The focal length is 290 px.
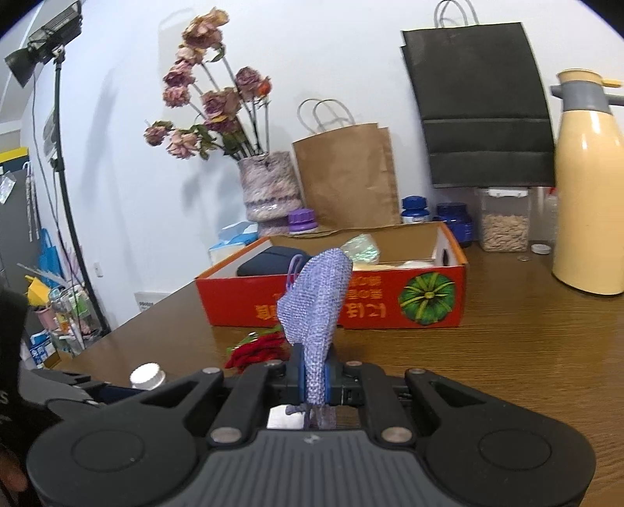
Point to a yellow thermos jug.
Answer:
(589, 187)

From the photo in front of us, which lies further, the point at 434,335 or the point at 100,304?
the point at 100,304

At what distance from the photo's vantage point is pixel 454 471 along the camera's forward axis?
41mm

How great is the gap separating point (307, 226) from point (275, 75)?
412mm

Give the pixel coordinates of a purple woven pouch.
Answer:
[316, 308]

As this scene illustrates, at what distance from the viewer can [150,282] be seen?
3.630 ft

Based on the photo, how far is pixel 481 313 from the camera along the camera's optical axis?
295 millimetres

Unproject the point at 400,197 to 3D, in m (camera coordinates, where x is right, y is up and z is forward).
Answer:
(0.193, 0.187, 0.605)

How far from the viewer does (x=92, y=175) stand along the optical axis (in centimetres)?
104.6

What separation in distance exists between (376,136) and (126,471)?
0.60 m

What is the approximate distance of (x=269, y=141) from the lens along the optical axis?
0.67 metres

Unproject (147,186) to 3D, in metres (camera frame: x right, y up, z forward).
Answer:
(-0.615, 0.353, 0.908)

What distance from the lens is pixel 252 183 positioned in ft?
1.94

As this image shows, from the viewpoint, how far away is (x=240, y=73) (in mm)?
443

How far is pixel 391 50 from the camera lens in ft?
1.54

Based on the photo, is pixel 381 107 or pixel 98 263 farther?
pixel 98 263

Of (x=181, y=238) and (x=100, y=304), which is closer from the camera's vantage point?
(x=181, y=238)

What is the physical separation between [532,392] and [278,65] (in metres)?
0.79

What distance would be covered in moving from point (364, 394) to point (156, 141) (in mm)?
777
